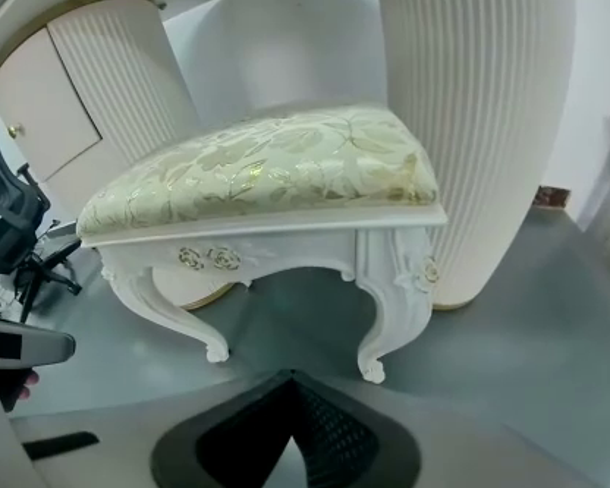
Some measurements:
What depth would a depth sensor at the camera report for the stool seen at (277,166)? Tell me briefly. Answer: 14.5 cm from the camera.
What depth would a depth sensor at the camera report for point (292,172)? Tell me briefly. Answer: 14.0 cm from the camera.
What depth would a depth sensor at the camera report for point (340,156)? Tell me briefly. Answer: 14.1 cm from the camera.
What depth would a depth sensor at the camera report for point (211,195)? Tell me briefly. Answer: 14.9 cm from the camera.
